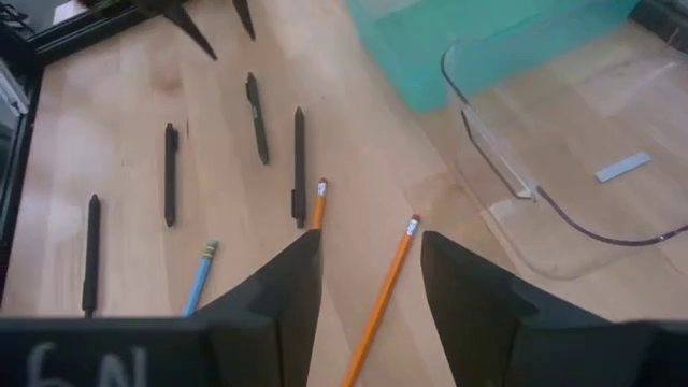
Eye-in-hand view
1. From where the camera stands, is the orange pencils located at 385,291 or the spot at pixel 149,301 closer?
orange pencils located at 385,291
2. How much distance separates the camera from the spot at pixel 147,298 (cm)? Number only.
32.0
3. Which is nearer in depth, the spot at pixel 58,80 or the spot at pixel 324,233?
spot at pixel 324,233
4. what depth is the spot at pixel 141,155 at
In cm, please. Number only.
41.7
5. how far apart the orange pencils located at 385,291 and the spot at pixel 58,80
In cm, please. Number only.
61.3
